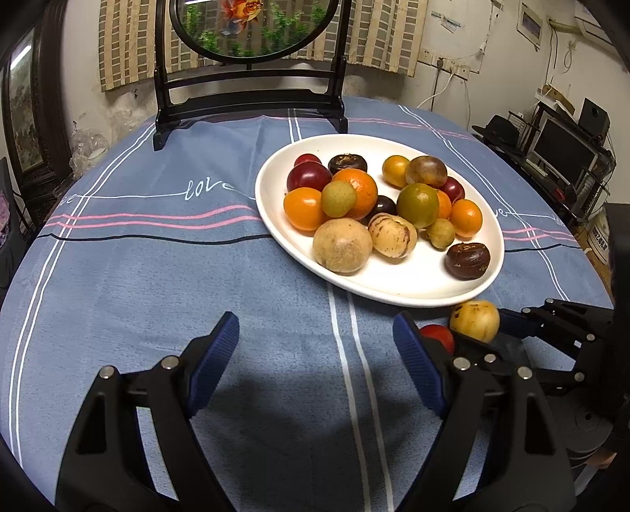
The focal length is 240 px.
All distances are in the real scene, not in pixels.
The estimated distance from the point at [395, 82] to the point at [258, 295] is 119.5 centimetres.
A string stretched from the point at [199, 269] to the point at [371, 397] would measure 15.5 centimetres.
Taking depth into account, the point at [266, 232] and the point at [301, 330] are 8.5 centimetres apart.
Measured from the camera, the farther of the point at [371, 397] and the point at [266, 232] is the point at [266, 232].
